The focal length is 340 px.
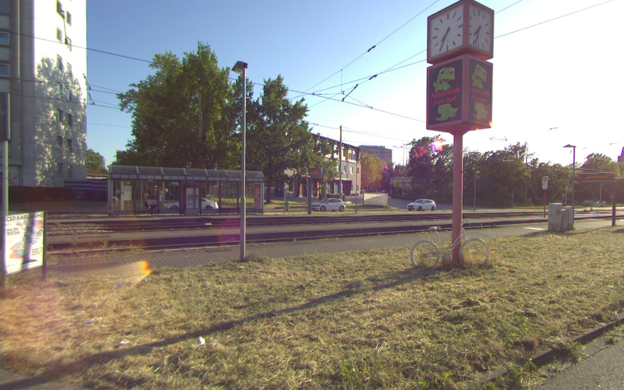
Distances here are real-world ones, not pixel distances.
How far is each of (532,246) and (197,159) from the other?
29091 mm

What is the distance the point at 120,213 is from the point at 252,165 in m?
17.8

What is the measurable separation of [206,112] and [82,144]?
20.5m

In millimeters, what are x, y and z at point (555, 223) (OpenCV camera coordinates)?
(12576, 1433, 17392)

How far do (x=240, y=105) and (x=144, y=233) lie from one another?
21.3 feet

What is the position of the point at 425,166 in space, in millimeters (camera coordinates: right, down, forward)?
(24060, -5819, 71926)

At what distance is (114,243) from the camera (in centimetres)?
1062

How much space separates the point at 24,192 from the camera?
29.0 m

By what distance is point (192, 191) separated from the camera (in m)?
23.5

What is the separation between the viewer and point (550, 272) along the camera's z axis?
6.24 metres

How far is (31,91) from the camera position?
112 feet

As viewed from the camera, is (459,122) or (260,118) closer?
(459,122)

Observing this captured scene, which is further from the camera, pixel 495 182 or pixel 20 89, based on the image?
pixel 495 182

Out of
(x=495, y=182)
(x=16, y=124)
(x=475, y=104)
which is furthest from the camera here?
(x=495, y=182)

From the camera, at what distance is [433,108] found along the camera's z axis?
7329mm

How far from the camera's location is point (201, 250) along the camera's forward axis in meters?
8.90

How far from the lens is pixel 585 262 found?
751cm

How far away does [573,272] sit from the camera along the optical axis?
251 inches

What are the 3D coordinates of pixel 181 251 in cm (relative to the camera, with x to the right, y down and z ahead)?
(-329, 138, 864)

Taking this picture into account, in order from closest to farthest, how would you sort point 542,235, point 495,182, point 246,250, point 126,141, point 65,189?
point 246,250 < point 542,235 < point 65,189 < point 126,141 < point 495,182

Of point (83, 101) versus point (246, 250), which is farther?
point (83, 101)

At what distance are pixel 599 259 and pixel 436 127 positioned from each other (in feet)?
16.3

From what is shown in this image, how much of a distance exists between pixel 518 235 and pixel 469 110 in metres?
8.83
